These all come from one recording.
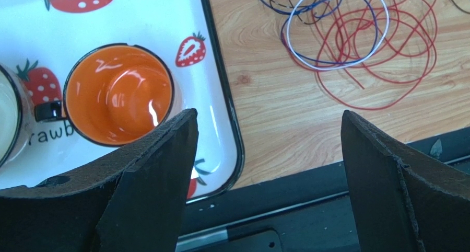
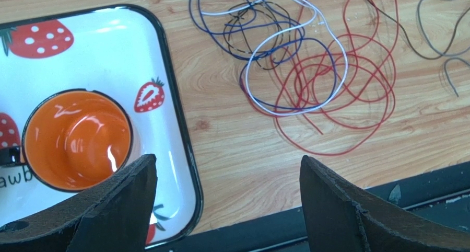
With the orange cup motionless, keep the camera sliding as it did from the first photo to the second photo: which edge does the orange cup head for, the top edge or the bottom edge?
the bottom edge
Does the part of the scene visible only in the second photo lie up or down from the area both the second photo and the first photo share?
up
